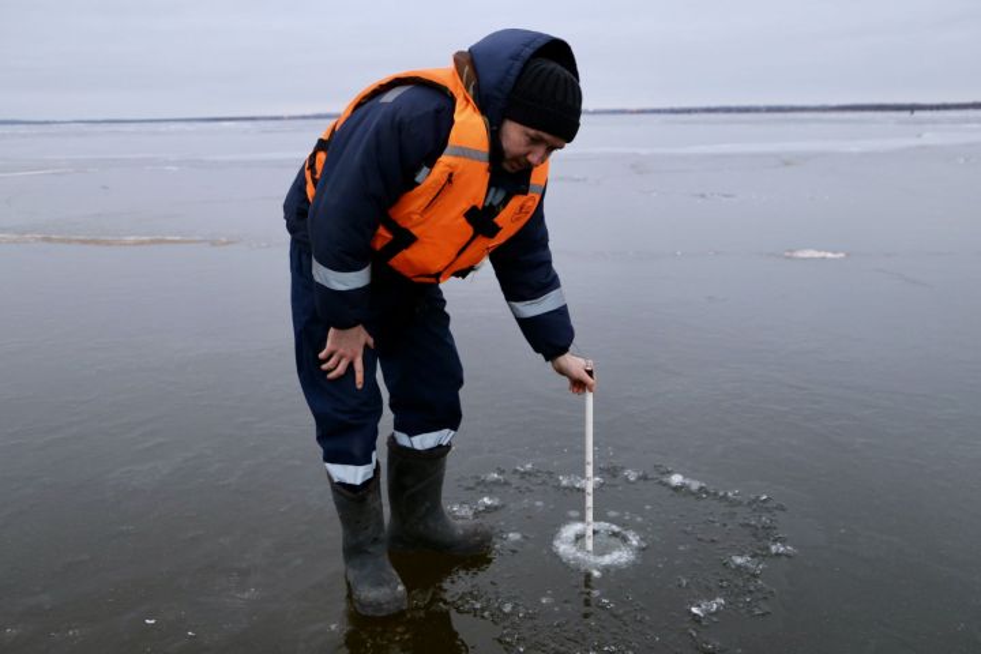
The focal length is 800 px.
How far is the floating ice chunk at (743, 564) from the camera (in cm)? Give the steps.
Edge pixels: (728, 559), (762, 568)
True size ≈ 14.7 cm
Size in pixels = √((762 − 728)² + (568 − 559)²) = 35 px
Depth = focal length × true size ÷ size in pixels = 800 × 14.7 ÷ 35 = 336.0 cm
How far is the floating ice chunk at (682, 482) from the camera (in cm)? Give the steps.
Edge pixels: (664, 477), (704, 490)
True size ≈ 20.6 cm
Size in pixels = √((704 − 664)² + (490 − 477)²) = 42 px
Depth = focal length × true size ÷ size in pixels = 800 × 20.6 ÷ 42 = 392.4 cm
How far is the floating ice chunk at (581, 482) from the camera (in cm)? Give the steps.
Edge pixels: (557, 480), (604, 484)
True size ≈ 23.8 cm
Size in pixels = √((604 − 557)² + (484 − 480)²) = 47 px
Depth = focal length × true size ÷ size in pixels = 800 × 23.8 ÷ 47 = 405.1 cm
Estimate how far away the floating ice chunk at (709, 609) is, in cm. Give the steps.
Edge pixels: (691, 614), (723, 598)
True size ≈ 13.6 cm
Size in pixels = √((723 − 691)² + (614 − 598)²) = 36 px
Depth = focal length × true size ÷ size in pixels = 800 × 13.6 ÷ 36 = 302.2 cm
